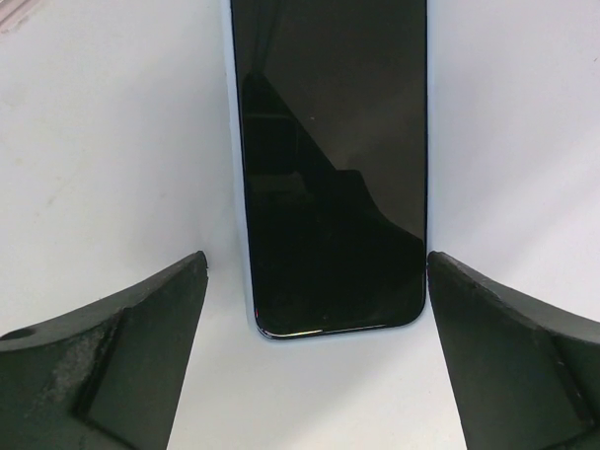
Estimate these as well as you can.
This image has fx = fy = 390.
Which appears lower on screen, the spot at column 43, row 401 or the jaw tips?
the spot at column 43, row 401
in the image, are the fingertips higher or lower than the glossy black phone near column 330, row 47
lower
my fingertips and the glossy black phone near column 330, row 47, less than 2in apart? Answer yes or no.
no
